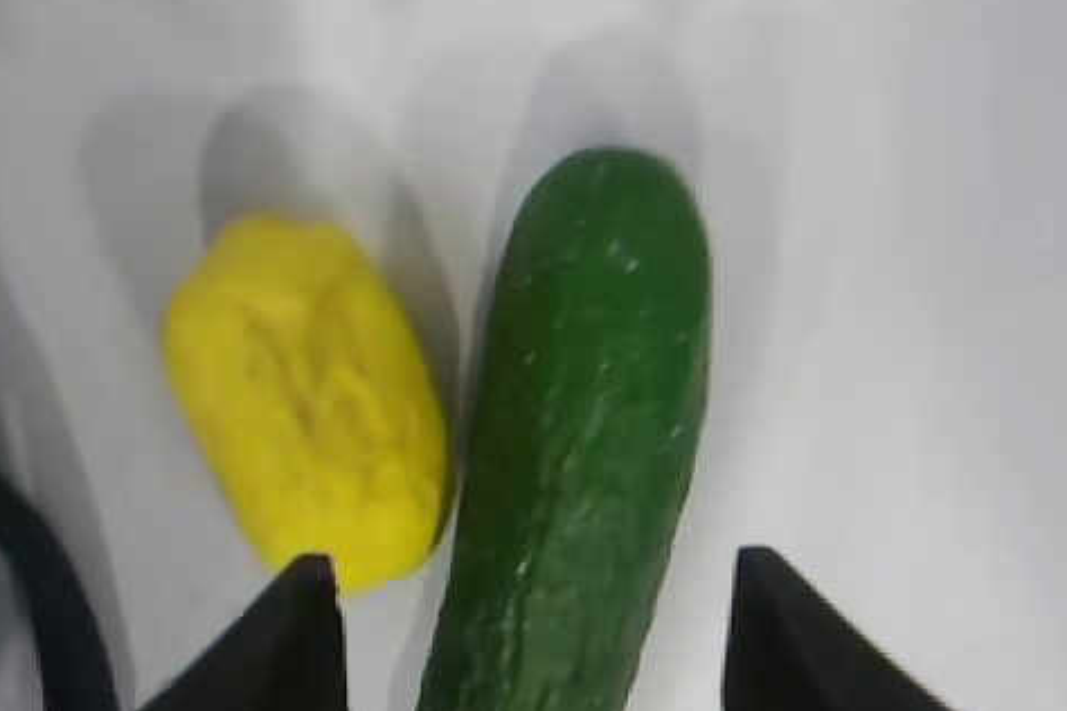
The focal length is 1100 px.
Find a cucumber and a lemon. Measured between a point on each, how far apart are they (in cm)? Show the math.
Cucumber: pixel (557, 570), depth ~ 18.2 cm
Lemon: pixel (309, 406), depth ~ 18.5 cm
Offset in the image plane ~ 4.9 cm
Depth offset = 18.5 - 18.2 = 0.3 cm
Distance = sqrt(offset in the image plane**2 + depth offset**2) = sqrt(4.9**2 + 0.3**2) = 4.9 cm
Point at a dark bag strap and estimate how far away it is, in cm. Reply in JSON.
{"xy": [28, 552], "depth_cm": 24.0}
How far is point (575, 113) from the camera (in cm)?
20.8
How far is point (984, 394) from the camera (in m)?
0.212
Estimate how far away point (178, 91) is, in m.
0.216
